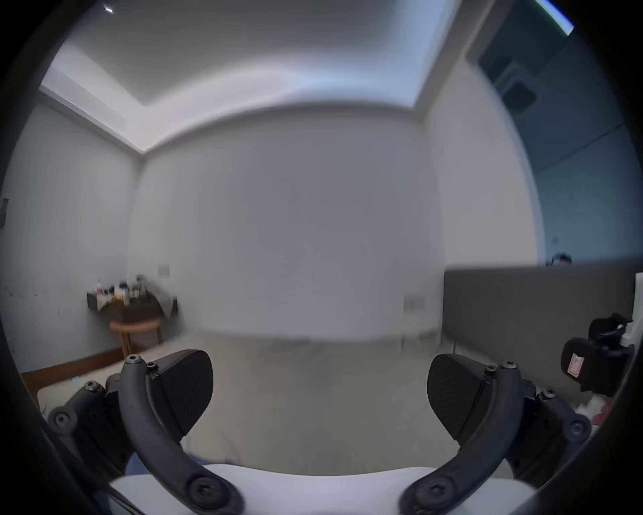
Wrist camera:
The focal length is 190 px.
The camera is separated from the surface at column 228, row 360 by 990 mm.
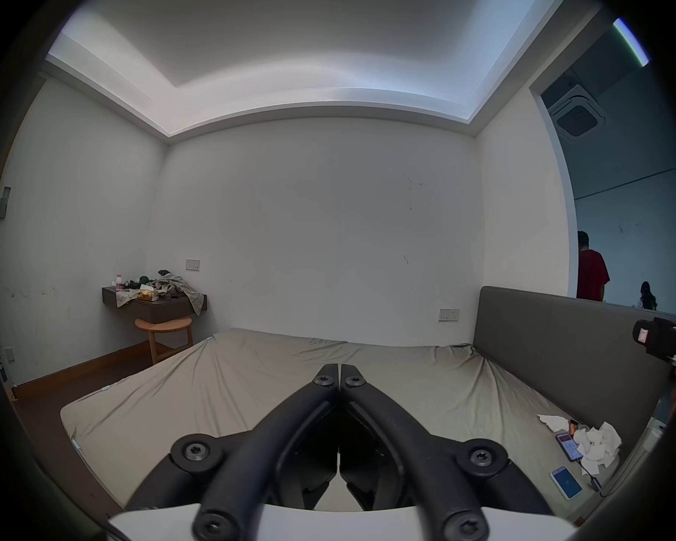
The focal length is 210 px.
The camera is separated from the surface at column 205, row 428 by 474 mm.
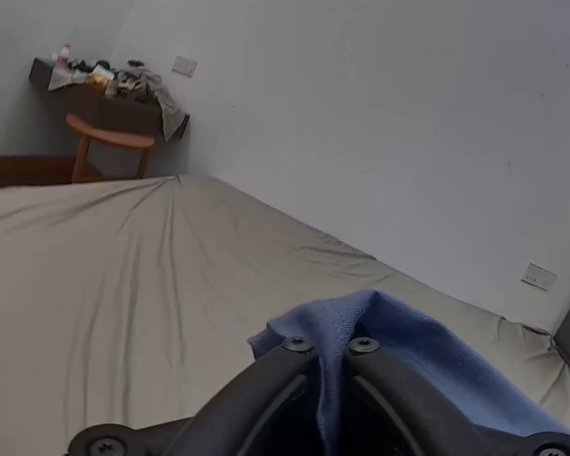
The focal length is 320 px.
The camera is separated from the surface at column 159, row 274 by 740 mm.
